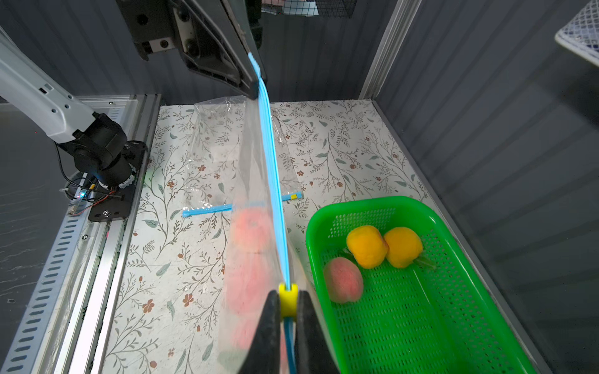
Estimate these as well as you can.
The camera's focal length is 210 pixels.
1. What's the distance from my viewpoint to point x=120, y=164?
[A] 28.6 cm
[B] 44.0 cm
B
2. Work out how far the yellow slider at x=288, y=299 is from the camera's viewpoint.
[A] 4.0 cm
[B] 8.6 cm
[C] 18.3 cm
B
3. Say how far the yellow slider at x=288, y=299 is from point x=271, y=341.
2.0 cm
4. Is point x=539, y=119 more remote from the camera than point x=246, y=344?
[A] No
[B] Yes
B
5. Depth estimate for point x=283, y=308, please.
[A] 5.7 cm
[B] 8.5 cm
B
